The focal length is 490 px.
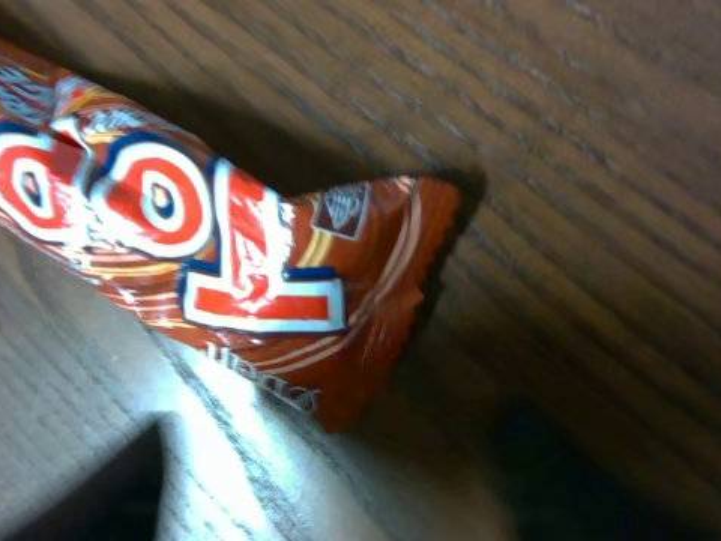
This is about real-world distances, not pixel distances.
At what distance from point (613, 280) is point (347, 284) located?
50 mm

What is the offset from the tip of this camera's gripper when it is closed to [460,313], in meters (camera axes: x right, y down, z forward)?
(0.028, -0.026, 0.006)

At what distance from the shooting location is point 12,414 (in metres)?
0.13

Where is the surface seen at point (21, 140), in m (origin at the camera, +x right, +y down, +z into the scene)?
(-0.069, -0.027, 0.094)

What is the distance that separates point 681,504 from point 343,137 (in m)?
0.10

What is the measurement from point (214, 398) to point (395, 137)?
0.239ft

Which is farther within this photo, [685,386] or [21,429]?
[21,429]

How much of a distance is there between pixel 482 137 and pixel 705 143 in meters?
0.04

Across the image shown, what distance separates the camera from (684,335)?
9.3 cm

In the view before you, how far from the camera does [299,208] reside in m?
0.09

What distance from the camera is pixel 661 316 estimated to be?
94mm

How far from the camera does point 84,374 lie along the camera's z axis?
0.400ft

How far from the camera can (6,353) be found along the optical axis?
12.7 cm

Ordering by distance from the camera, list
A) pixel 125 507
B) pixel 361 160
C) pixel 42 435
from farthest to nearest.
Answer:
pixel 42 435 > pixel 361 160 > pixel 125 507

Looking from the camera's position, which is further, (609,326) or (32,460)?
(32,460)

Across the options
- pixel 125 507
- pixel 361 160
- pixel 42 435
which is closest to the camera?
pixel 125 507

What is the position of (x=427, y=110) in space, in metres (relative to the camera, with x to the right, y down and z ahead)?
(0.013, -0.033, 0.101)

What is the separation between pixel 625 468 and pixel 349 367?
2.18 inches

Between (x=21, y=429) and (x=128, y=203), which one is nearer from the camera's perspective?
(x=128, y=203)

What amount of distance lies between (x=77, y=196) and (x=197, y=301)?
0.03 meters

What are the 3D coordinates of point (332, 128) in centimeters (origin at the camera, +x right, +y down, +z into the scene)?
(-0.6, -3.1, 10.5)

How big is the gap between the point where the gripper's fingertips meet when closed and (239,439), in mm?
28

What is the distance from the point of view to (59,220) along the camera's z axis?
93 mm

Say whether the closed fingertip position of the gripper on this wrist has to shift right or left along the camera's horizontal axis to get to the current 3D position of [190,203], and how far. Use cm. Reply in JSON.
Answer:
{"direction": "left", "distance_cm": 2.5}

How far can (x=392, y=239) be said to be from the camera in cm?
9.1

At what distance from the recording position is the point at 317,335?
8.9 cm

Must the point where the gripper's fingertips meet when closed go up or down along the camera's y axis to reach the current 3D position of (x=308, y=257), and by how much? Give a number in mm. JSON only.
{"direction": "up", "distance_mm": 37}
